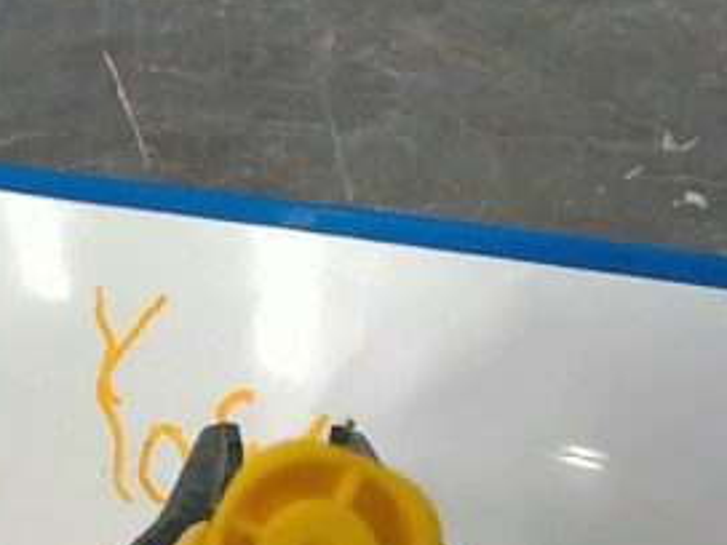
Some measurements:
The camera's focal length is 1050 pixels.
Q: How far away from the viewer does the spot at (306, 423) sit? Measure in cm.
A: 22.8 cm
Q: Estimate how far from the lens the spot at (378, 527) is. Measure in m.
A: 0.077 m
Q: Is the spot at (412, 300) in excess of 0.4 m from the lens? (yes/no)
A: No
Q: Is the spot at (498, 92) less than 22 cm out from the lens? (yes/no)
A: No
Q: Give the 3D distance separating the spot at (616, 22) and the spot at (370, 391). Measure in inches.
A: 9.7 in
